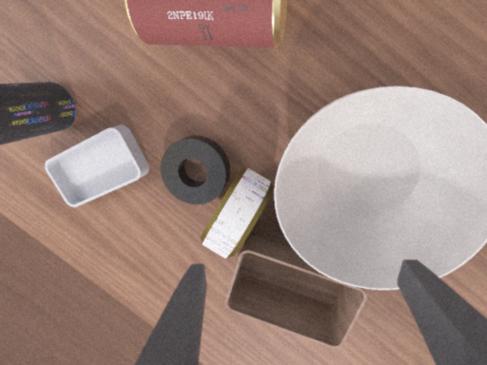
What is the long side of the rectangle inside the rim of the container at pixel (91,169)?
around 11 centimeters

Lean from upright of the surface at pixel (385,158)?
around 90 deg

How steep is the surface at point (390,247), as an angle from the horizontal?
around 58 deg

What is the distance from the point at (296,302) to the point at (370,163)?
around 17 centimeters

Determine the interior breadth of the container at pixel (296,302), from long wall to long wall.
around 7 centimeters

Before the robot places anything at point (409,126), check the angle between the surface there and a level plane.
around 39 deg

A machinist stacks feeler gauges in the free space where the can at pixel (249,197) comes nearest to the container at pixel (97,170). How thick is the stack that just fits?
around 9 centimeters

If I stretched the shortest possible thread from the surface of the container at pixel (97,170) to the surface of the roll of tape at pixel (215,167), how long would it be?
around 2 centimeters

